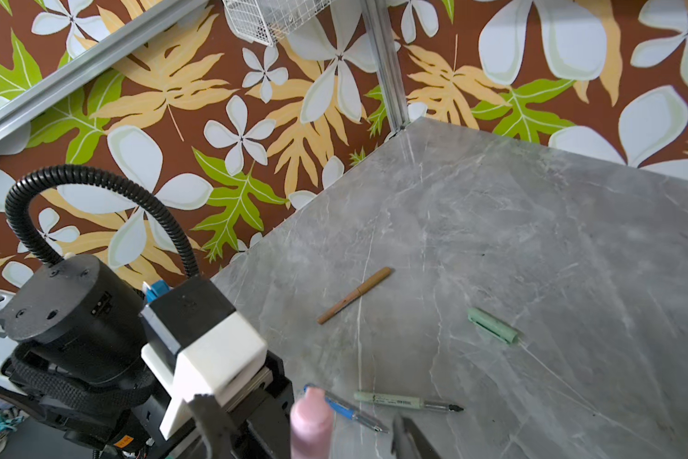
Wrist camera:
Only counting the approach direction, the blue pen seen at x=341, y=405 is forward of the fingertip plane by 20.8 centimeters.
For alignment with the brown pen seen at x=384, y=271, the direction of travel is right.
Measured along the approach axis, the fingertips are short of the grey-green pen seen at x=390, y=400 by 19.5 centimeters.
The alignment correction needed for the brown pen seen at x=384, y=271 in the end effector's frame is 12.4 centimeters right and 14.8 centimeters down.
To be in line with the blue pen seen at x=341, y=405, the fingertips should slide 4.5 centimeters right.
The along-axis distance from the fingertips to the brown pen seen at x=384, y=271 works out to 36.5 centimeters.
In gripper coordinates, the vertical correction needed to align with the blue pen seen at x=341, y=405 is 24.0 centimeters down.
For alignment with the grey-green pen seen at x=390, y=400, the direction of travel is right.
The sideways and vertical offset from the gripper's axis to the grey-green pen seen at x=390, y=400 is 10.0 centimeters right and 21.6 centimeters down.
